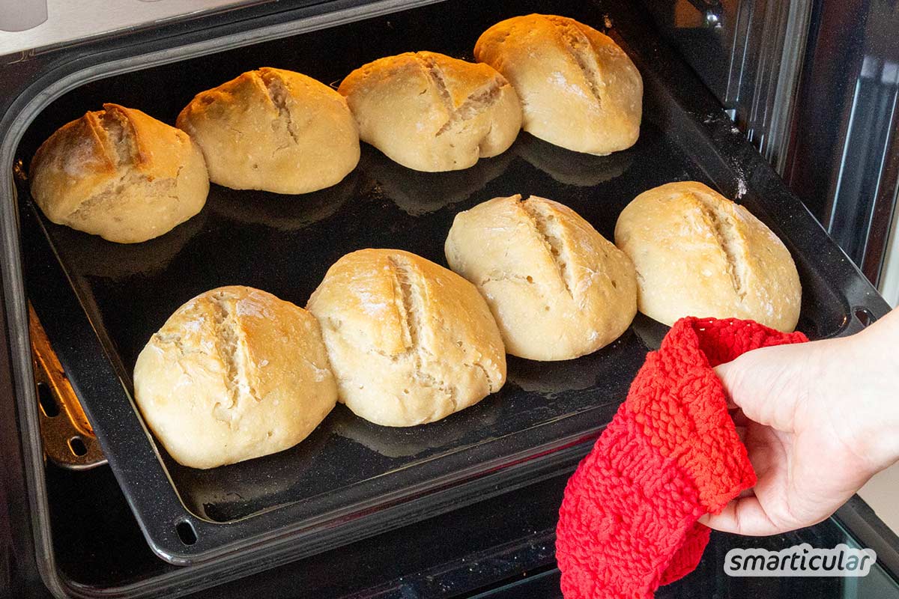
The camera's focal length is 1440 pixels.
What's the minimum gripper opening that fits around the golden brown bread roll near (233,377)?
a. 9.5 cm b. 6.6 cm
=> a. 9.5 cm
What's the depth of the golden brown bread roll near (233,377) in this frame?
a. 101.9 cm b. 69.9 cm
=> b. 69.9 cm
